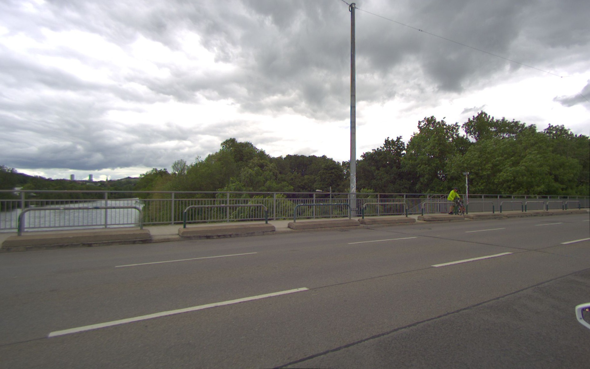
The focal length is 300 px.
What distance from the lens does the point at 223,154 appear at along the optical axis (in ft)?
214

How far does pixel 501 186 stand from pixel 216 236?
33422mm

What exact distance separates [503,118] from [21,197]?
62.6 metres

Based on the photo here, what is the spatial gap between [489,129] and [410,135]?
13.0 metres

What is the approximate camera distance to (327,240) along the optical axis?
883 centimetres

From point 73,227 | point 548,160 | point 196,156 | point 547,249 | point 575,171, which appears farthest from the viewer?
point 196,156

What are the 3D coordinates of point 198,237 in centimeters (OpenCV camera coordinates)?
(-302, 151, 930)

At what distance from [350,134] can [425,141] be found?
108 feet

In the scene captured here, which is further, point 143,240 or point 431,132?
point 431,132

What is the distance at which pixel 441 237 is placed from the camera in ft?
31.8

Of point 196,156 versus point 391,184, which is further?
point 196,156

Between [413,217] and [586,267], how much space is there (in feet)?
30.7

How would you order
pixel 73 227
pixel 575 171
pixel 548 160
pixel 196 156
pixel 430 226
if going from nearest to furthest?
pixel 73 227 < pixel 430 226 < pixel 548 160 < pixel 575 171 < pixel 196 156

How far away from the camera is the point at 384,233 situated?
408 inches

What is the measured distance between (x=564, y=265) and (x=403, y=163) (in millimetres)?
42181

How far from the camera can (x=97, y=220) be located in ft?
35.7

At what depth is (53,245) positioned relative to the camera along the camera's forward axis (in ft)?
25.3

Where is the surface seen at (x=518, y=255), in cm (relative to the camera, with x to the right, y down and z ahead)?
(500, 148, 684)

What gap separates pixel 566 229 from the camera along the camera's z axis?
38.5ft

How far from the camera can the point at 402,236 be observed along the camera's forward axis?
966 centimetres

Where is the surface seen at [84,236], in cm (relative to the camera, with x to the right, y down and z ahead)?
(-580, 131, 824)

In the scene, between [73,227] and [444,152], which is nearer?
[73,227]

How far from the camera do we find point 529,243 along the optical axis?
822cm
